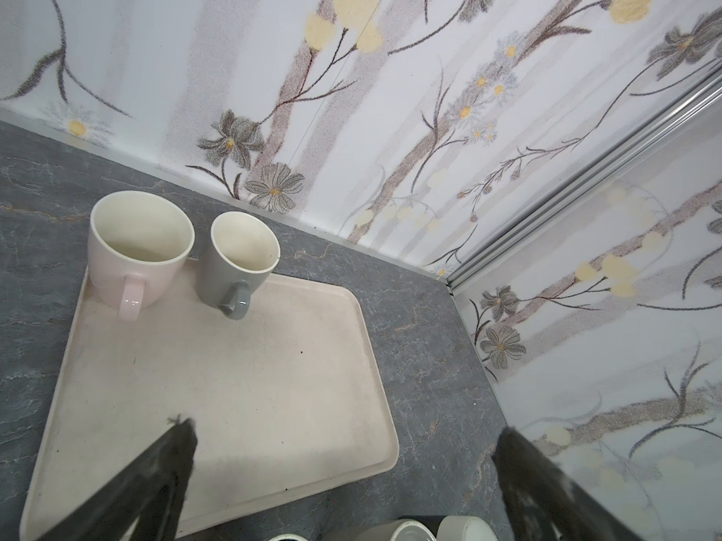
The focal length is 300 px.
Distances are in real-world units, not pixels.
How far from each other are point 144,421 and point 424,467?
14.62 inches

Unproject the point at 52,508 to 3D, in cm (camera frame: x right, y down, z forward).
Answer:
(-22.2, 16.0, 20.3)

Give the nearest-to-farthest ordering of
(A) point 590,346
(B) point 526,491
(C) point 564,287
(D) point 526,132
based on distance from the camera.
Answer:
(B) point 526,491
(D) point 526,132
(A) point 590,346
(C) point 564,287

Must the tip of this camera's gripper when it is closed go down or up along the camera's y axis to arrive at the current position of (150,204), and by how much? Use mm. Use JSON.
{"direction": "up", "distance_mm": 110}

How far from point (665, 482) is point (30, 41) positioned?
42.79 inches

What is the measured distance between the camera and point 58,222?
30.5 cm

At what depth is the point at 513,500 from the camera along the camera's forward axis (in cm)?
8.5

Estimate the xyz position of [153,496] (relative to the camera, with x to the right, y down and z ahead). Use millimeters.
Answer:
(-55, 56, 76)

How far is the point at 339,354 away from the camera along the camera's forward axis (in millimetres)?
455

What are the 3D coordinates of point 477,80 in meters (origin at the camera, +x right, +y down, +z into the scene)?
(0.188, -0.292, 0.505)

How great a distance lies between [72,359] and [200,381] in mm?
110

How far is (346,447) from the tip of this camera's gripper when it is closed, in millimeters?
328

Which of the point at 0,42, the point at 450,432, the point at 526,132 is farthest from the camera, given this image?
the point at 526,132

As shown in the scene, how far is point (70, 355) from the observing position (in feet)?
0.828

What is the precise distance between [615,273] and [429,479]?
1.767 ft

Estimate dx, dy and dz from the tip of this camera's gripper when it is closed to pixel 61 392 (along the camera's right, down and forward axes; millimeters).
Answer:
(-244, 46, 141)

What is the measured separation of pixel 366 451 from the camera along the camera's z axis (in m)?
0.398

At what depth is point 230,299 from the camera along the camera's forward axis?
31.9 cm

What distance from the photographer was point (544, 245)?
2.465ft

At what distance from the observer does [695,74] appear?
1.991 feet

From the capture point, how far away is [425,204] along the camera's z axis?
0.676 m

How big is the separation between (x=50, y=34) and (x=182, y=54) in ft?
0.447

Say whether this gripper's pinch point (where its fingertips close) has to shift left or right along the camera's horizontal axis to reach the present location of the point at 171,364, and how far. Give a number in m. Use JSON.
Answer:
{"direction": "left", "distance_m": 0.191}

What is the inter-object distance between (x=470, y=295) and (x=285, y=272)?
57.2cm

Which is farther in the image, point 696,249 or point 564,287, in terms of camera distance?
point 564,287

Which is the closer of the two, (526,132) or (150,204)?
(150,204)

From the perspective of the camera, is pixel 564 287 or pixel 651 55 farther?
pixel 564 287
